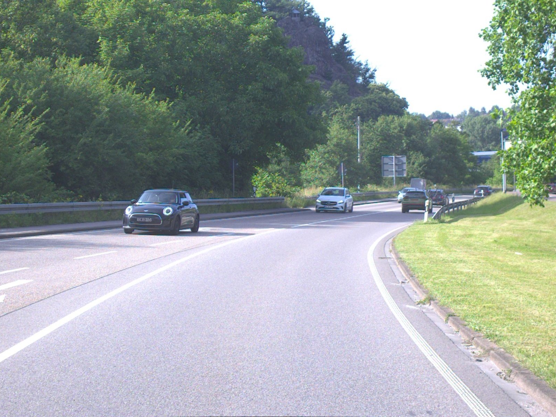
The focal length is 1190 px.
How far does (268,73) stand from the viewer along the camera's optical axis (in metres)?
66.4

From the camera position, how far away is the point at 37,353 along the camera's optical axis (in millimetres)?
10607

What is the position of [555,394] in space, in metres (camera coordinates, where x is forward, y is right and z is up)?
(8.49, 1.96, -1.31)

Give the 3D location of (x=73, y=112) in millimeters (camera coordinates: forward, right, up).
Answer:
(46723, -8053, 3748)

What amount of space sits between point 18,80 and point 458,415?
40.6 m

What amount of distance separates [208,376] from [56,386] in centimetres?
128

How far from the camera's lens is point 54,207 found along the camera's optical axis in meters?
39.3

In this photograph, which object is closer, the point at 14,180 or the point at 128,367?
the point at 128,367

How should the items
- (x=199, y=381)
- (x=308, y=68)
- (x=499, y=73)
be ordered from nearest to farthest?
(x=199, y=381), (x=499, y=73), (x=308, y=68)

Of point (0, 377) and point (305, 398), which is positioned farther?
point (0, 377)

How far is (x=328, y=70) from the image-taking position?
69.2 metres

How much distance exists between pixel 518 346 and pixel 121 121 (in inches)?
1511

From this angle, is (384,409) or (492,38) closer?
(384,409)

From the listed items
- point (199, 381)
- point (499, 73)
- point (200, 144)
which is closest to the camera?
point (199, 381)

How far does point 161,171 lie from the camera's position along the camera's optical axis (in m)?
52.5

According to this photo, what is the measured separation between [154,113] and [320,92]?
64.1 feet

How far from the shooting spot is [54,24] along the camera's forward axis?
5824cm

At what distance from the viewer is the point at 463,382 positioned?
9.41m

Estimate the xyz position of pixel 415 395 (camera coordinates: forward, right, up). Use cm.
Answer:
(886, 102, -138)

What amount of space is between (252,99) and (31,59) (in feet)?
44.3

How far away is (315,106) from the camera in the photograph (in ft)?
233

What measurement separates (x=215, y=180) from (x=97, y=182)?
57.4ft

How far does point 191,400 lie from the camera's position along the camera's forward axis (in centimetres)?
849
